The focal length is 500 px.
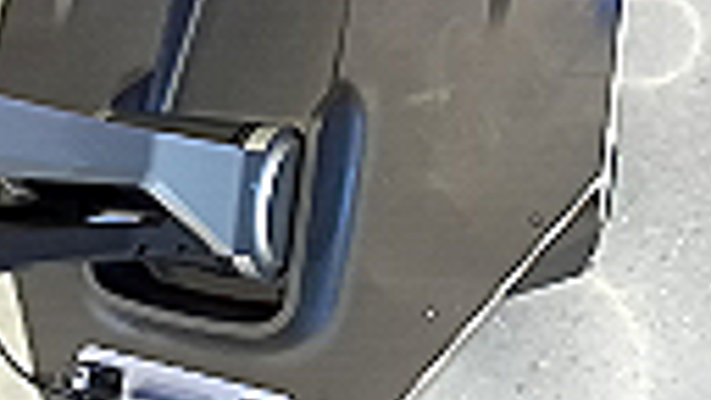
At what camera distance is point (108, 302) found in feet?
1.480

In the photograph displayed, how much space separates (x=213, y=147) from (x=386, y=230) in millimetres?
149

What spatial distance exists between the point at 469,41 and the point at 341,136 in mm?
131

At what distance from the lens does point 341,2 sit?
480 mm

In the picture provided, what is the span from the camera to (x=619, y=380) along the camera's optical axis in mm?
623

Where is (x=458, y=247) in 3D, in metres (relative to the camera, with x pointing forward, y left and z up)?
(0.382, -0.079, -0.036)

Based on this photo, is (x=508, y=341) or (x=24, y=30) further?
(x=508, y=341)

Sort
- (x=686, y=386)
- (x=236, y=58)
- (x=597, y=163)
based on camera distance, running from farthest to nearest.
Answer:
(x=686, y=386)
(x=236, y=58)
(x=597, y=163)

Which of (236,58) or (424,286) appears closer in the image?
(424,286)

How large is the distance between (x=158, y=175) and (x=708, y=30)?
2.160ft

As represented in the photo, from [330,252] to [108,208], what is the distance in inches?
6.30

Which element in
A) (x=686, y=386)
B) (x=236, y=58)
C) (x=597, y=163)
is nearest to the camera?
(x=597, y=163)

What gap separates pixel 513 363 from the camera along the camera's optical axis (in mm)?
661

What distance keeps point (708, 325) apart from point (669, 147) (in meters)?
0.225

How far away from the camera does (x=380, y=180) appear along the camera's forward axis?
0.406 meters

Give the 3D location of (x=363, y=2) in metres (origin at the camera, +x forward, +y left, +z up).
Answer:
(0.438, -0.008, 0.172)

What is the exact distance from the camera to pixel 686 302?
60.9 centimetres

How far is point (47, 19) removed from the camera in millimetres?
548

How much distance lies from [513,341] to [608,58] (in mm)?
413

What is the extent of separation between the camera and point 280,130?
14.55 inches

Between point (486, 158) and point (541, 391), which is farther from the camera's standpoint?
point (541, 391)

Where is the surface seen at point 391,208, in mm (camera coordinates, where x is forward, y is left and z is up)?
(400, -29, -7)

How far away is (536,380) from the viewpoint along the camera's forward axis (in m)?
0.649
